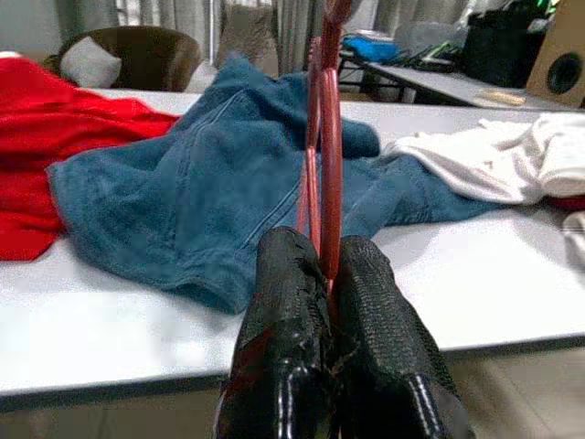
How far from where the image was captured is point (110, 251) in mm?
244

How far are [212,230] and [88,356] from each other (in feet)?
0.359

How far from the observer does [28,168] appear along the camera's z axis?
0.303 m

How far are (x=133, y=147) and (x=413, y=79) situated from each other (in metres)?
1.138

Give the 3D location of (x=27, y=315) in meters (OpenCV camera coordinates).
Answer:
(-0.153, 0.056, 0.218)

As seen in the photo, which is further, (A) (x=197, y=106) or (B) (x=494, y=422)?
(B) (x=494, y=422)

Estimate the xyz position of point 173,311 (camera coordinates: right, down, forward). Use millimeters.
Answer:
(-73, 58, 231)

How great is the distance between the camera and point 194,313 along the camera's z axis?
231 mm

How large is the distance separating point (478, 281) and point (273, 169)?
19.4 centimetres

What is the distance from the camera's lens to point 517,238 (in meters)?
0.357

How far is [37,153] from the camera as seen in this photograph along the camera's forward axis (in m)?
0.303

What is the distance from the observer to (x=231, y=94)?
0.417 m

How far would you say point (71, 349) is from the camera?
201mm

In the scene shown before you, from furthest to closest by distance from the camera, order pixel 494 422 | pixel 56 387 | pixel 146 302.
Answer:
pixel 494 422 → pixel 146 302 → pixel 56 387

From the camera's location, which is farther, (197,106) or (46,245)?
(197,106)

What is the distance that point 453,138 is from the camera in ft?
1.568

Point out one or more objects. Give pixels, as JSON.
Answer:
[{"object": "thin red hanger", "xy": [331, 136]}]

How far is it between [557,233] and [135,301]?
15.49 inches
